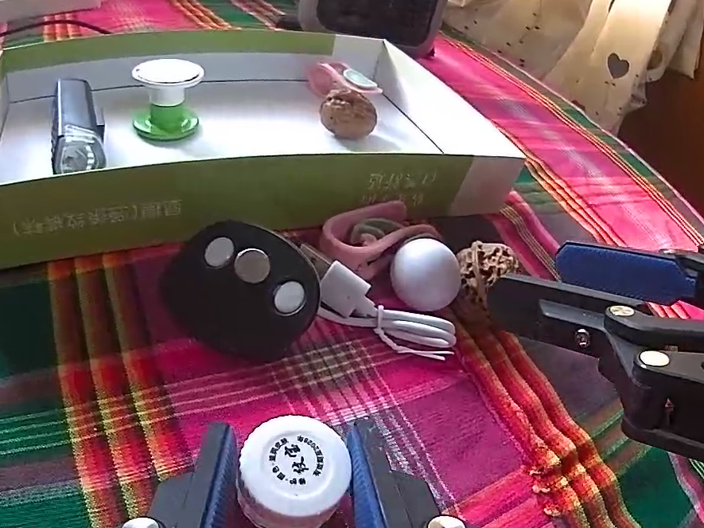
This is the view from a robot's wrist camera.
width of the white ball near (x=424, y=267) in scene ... 1in
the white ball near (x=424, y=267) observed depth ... 7in
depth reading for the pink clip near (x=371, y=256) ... 7in
